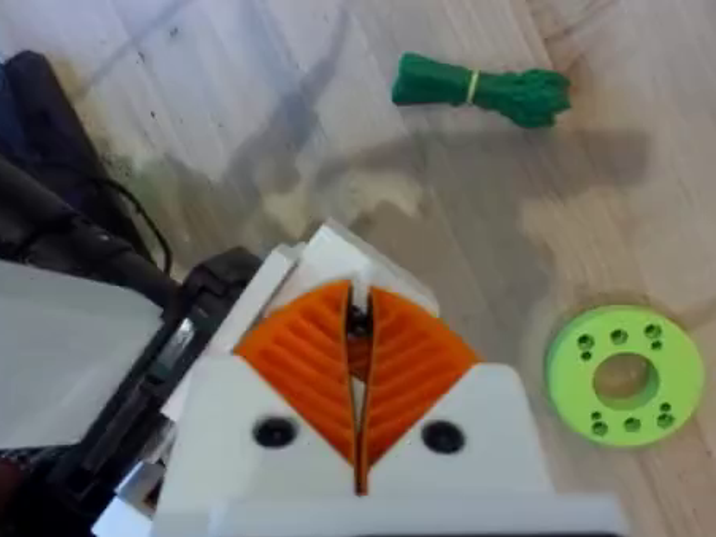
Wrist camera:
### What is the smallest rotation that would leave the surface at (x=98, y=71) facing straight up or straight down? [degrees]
0

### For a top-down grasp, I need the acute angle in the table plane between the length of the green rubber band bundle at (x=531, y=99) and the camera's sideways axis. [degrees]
9

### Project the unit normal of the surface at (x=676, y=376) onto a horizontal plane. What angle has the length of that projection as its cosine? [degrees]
89

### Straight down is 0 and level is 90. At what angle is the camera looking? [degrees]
14

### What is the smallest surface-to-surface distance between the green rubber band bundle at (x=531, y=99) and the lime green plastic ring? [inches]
4.4

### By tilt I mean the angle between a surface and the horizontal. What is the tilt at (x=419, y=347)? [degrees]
77

